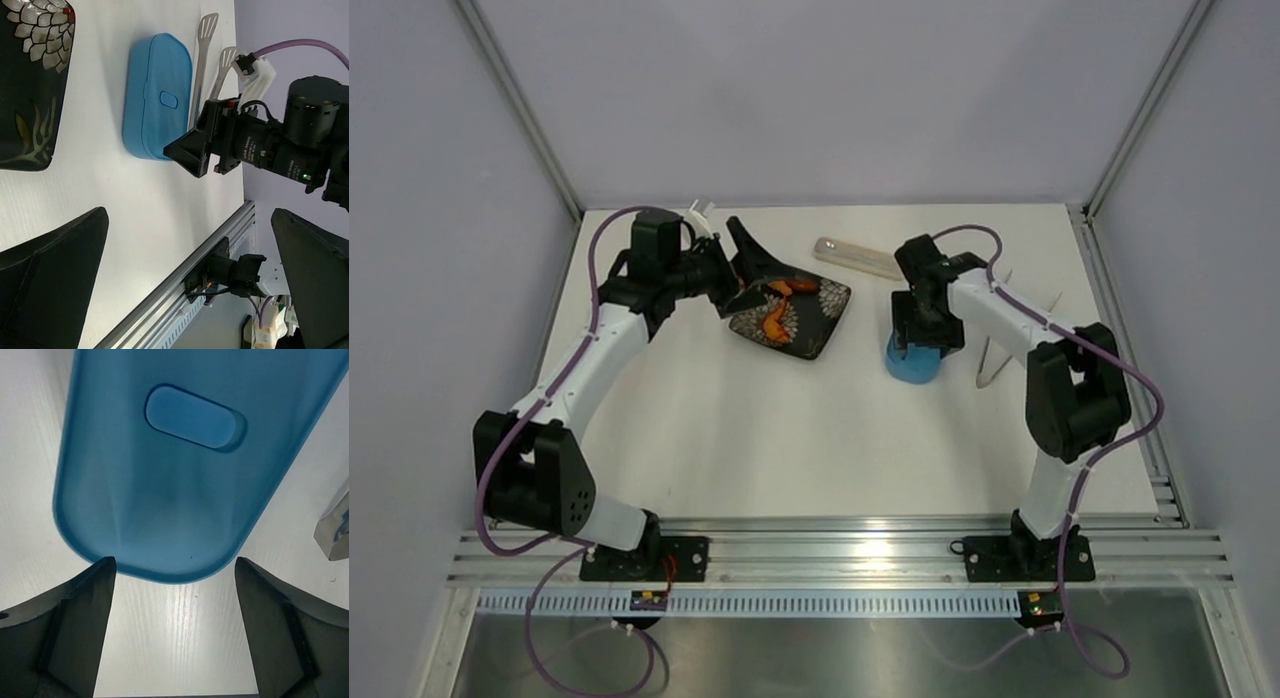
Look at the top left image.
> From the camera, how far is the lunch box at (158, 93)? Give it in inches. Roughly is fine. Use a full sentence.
The lunch box at (158, 93) is at a depth of 16 in.
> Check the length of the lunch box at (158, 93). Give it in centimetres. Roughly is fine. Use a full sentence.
The span of the lunch box at (158, 93) along its longest direction is 18 cm.
